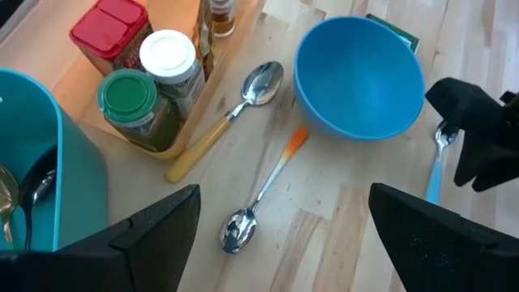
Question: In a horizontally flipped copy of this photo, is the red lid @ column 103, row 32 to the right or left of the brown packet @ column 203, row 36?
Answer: right

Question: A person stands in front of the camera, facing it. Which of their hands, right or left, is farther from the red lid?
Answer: left

